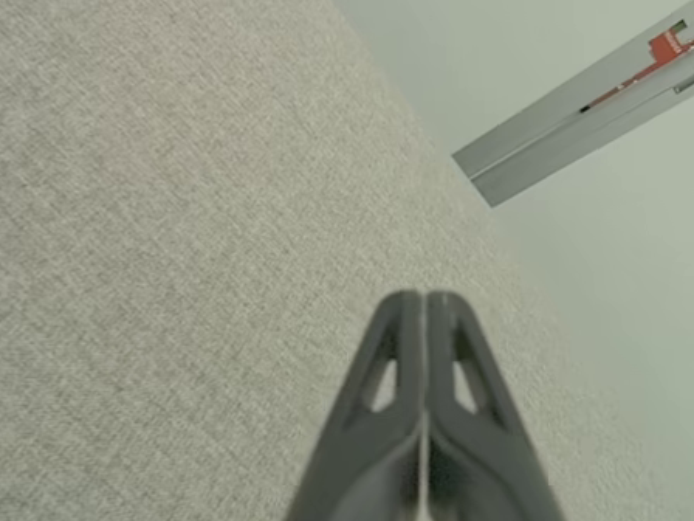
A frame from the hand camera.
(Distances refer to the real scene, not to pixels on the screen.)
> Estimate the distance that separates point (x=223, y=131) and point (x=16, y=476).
Approximately 144 mm.
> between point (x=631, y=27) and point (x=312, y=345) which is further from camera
Point (x=631, y=27), by depth.
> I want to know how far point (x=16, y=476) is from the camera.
It's roughly 163 mm from the lens.
